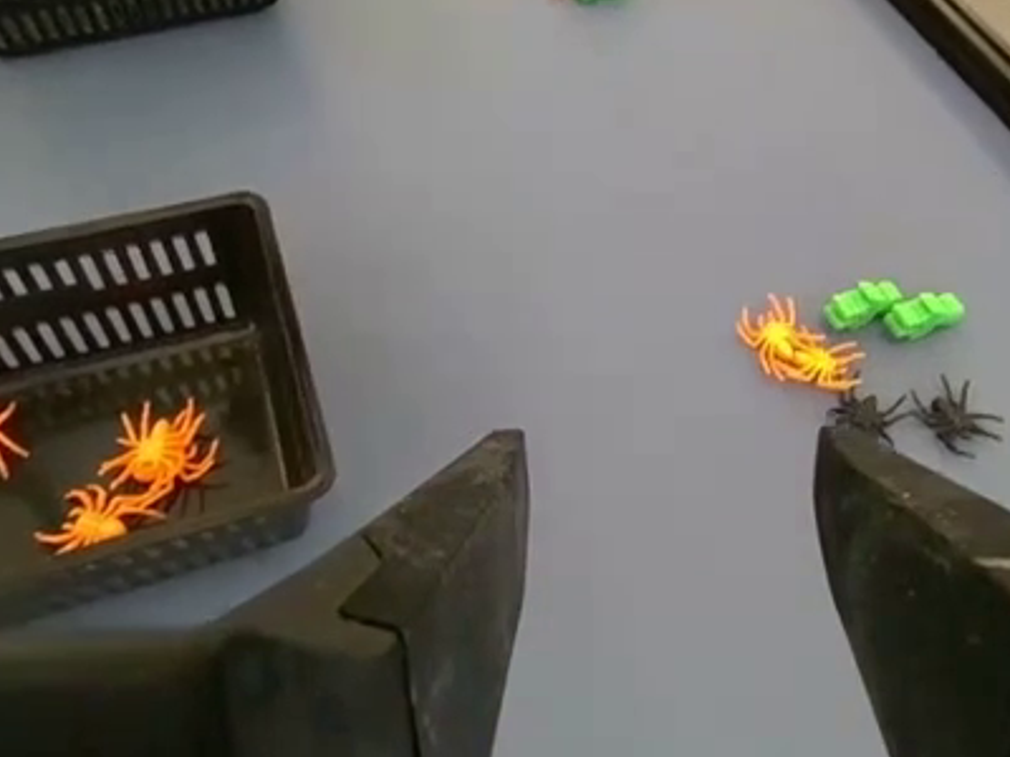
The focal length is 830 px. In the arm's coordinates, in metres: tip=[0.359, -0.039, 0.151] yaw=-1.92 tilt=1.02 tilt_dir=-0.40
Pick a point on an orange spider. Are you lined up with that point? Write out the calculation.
Orange spider: at (794, 344)
Spot straight below the gripper: (581, 744)
Offset right in the image: about 0.080 m
Offset up in the image: about 0.141 m
Image right, in the arm's axes = (cos(yaw), sin(yaw)) = (cos(-1.92), sin(-1.92)) = (-0.342, -0.940)
Image up, in the arm's axes = (-sin(yaw), cos(yaw)) = (0.940, -0.342)
Move = offset right * image right + offset up * image up = 0.080 * (-0.342, -0.940) + 0.141 * (0.940, -0.342) = (0.105, -0.123) m
Target = tip + move = (0.359, -0.039) + (0.105, -0.123) = (0.464, -0.162) m
Length of the move = sqrt(0.105^2 + (-0.123)^2) = 0.162 m
Lined up (within 0.02 m)? 0.162 >= 0.02, so no
